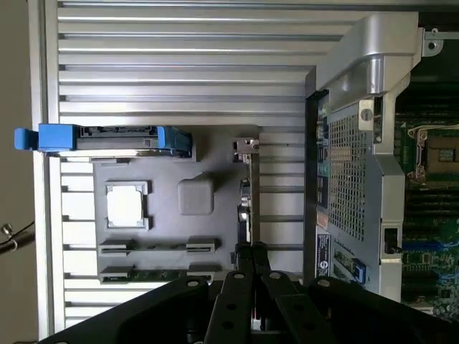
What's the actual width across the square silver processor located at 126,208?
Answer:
48 millimeters
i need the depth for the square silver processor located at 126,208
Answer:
356 millimeters
